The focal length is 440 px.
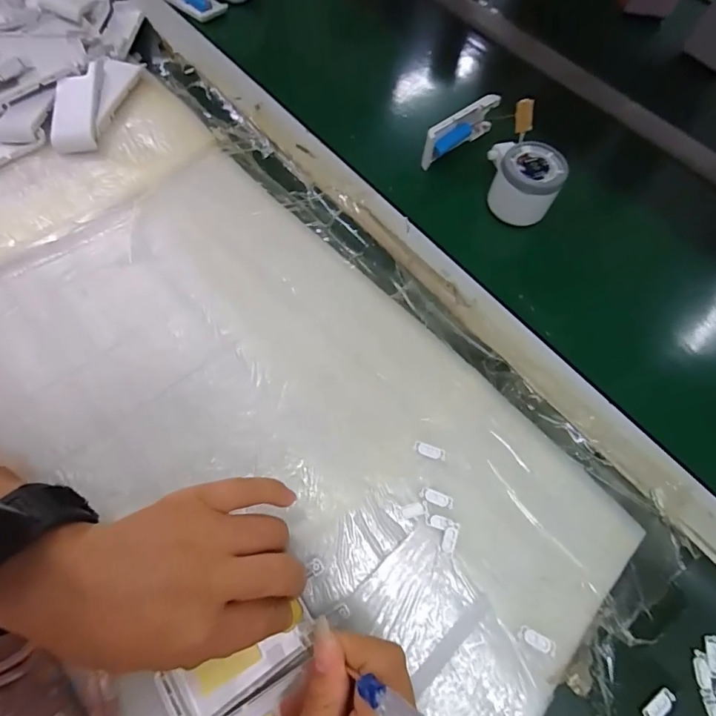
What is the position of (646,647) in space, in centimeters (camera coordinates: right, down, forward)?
(18.5, 18.5, 28.1)

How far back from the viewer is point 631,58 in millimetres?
693

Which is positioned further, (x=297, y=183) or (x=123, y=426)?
(x=297, y=183)

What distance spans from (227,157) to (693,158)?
0.516 metres

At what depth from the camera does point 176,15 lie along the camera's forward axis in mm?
537

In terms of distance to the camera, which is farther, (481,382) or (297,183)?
(297,183)

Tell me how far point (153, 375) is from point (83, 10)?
1.440 feet

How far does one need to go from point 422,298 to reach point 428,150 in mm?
173

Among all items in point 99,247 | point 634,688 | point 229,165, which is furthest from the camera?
point 229,165

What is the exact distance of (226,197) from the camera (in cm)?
41.3

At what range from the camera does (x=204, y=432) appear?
0.321m

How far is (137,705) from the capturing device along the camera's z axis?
0.243 metres

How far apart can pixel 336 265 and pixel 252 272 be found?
0.073 meters

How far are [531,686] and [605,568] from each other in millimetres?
89

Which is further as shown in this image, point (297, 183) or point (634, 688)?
point (297, 183)

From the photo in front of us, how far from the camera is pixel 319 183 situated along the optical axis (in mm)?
433

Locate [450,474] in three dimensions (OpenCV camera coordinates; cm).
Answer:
(6.4, 8.1, 30.4)

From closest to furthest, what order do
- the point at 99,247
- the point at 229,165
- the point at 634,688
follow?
the point at 634,688 < the point at 99,247 < the point at 229,165

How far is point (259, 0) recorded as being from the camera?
0.576m

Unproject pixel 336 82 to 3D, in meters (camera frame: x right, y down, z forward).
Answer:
(-0.039, -0.510, 0.811)

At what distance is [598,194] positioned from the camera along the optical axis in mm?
753

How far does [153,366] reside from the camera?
33.6 cm

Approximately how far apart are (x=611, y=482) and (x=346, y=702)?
0.230 m
